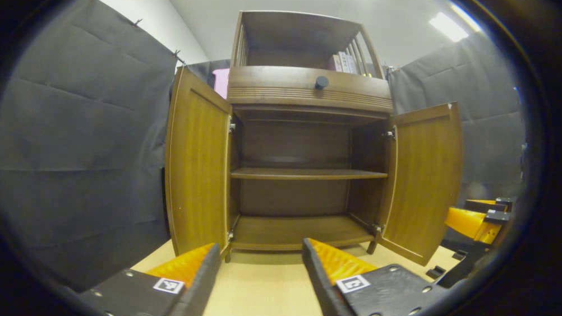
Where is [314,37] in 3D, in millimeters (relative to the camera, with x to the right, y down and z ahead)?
(221, -756, 783)

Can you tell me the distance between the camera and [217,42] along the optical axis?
1.99 meters

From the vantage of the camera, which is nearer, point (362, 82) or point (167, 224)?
point (362, 82)

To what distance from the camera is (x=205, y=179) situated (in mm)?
417

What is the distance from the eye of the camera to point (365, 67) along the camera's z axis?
743 mm

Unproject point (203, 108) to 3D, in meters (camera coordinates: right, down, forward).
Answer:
(-0.184, -0.136, 0.386)

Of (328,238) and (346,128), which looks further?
(346,128)

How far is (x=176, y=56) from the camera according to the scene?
52.28 inches

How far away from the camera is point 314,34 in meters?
0.76

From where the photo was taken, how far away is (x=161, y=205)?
107.5 cm

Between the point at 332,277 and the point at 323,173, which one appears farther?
the point at 323,173

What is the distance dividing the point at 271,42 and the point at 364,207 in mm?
1119

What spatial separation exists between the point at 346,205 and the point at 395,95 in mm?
959

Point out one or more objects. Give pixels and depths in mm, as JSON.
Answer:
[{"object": "brown wooden shoe cabinet", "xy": [309, 94], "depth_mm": 554}]

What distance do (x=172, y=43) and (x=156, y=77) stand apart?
73.1cm

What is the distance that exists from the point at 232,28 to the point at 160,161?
2141 mm

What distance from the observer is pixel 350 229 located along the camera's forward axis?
27.99 inches

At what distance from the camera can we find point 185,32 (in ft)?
5.06
